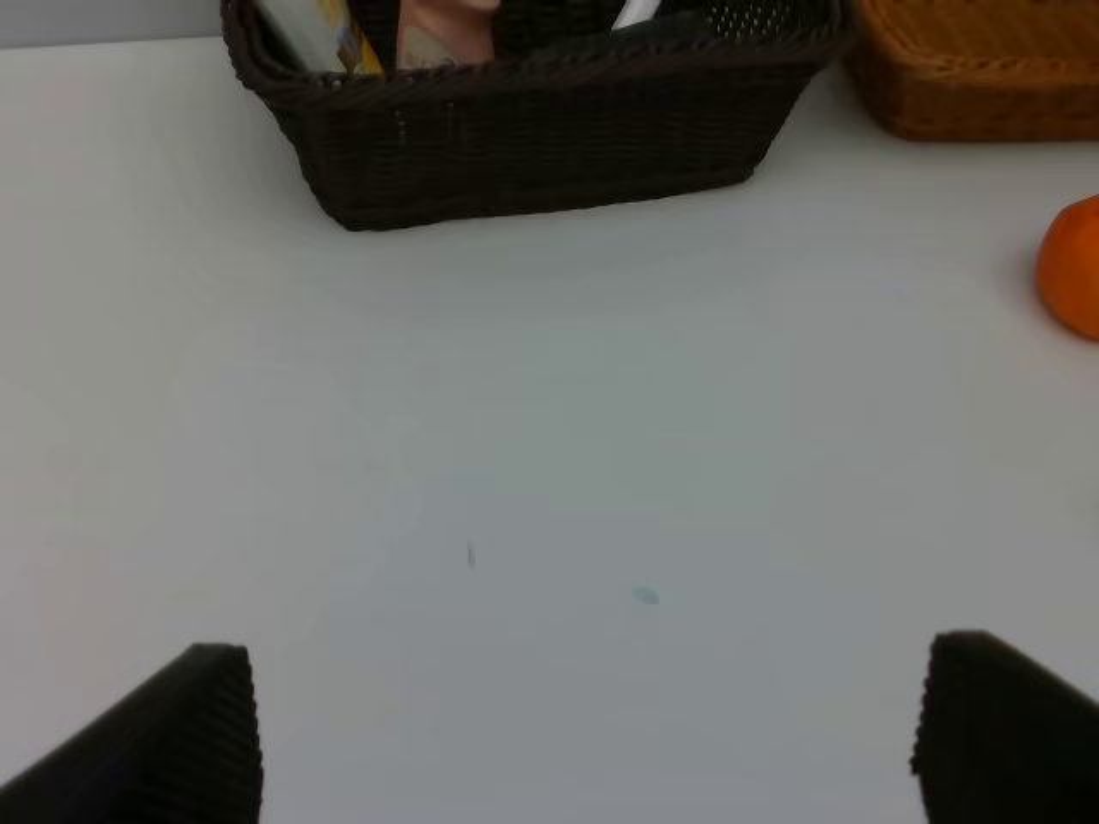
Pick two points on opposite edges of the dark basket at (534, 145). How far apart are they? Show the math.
Actual size ≈ 19.8 cm
Edge pixels: (275, 115), (787, 115)
Size in pixels = 787 − 275 = 512 px
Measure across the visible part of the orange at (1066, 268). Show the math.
Actual size ≈ 4.6 cm
Edge pixels: (1066, 208), (1066, 327)
Size in pixels = 327 − 208 = 119 px
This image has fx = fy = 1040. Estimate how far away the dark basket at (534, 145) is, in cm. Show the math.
Distance from the camera = focal length × actual size ÷ size in pixels = 1040 × 19.8 ÷ 512 = 40.2 cm
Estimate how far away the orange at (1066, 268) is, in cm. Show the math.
Distance from the camera = focal length × actual size ÷ size in pixels = 1040 × 4.6 ÷ 119 = 40.2 cm
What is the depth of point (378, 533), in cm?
33.7
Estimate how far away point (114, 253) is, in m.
0.414
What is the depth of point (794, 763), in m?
0.297
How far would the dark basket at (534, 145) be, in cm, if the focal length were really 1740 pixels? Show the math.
Distance from the camera = focal length × actual size ÷ size in pixels = 1740 × 19.8 ÷ 512 = 67.3 cm
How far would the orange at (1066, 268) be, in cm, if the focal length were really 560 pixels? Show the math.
Distance from the camera = focal length × actual size ÷ size in pixels = 560 × 4.6 ÷ 119 = 21.6 cm
